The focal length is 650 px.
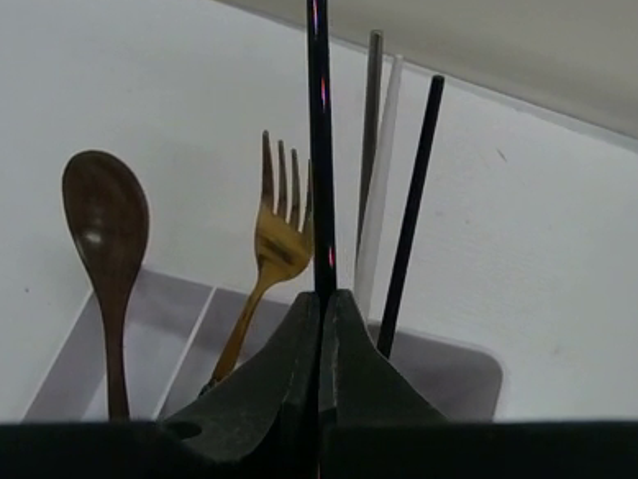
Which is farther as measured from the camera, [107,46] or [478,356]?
[107,46]

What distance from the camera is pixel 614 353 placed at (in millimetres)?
337

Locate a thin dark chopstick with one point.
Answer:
[312,71]

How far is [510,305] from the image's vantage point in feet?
1.12

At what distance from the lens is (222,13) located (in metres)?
0.40

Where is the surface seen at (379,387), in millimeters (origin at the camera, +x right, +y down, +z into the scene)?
(8, 20, 90)

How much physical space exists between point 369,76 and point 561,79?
4.64 inches

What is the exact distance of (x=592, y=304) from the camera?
0.35 meters

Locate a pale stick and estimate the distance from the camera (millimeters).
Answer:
(384,138), 365 millimeters

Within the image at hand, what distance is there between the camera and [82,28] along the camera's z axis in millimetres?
381

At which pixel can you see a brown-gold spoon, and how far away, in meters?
[105, 220], 0.237 meters

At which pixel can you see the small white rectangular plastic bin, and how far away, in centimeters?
(455,374), 20.5 centimeters

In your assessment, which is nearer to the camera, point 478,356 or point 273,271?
point 478,356

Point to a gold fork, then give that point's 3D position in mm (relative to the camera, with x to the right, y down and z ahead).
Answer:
(284,227), at (-12, -4, 226)

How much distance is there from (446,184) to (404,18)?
0.340 feet

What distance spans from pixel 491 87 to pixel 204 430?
376 mm

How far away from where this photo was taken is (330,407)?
83mm

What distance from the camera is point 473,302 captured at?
0.34 m

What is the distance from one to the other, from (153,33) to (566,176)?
25.8cm

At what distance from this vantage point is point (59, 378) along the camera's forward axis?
0.26 meters

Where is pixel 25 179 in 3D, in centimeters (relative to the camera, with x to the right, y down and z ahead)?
(-15.2, -3.1, 34.2)

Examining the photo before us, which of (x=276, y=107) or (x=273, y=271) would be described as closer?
(x=273, y=271)
